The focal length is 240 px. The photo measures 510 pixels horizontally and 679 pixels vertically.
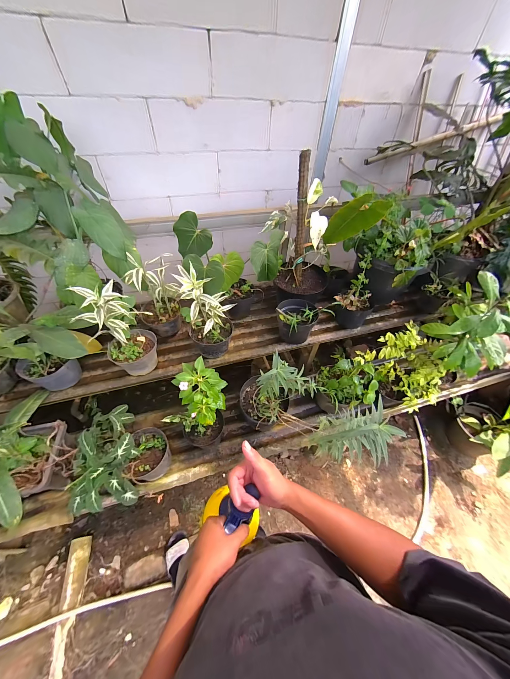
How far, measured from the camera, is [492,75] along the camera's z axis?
124.9 centimetres

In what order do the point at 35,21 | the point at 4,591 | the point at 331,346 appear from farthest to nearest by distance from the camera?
the point at 331,346, the point at 4,591, the point at 35,21

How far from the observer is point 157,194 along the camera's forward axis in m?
1.34

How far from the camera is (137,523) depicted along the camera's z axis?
4.210 ft

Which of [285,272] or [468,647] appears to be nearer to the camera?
[468,647]

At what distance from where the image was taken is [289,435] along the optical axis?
1.13m

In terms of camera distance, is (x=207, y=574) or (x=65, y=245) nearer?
(x=207, y=574)

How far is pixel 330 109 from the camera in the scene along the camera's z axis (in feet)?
4.28

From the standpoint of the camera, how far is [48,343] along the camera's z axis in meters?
0.83

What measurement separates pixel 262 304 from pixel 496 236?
124.2 centimetres

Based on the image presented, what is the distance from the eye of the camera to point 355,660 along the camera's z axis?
0.18 metres

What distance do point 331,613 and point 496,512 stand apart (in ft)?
5.79

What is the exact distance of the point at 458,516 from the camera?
1.27 meters

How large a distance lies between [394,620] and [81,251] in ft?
3.33

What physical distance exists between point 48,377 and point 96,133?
1.14 metres

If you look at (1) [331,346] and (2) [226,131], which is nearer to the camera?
(2) [226,131]

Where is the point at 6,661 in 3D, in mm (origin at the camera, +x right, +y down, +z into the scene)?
(-980, 1272, 932)

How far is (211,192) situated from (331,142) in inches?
30.62

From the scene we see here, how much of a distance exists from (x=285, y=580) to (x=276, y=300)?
110.1cm

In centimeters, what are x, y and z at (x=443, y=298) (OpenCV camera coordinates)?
(95.3, -21.0, 119.5)

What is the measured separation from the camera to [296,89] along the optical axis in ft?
3.96

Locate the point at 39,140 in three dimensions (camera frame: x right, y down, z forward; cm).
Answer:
(-70.9, -65.8, 77.7)

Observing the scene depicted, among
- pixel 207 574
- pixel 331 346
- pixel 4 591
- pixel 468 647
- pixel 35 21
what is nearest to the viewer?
pixel 468 647
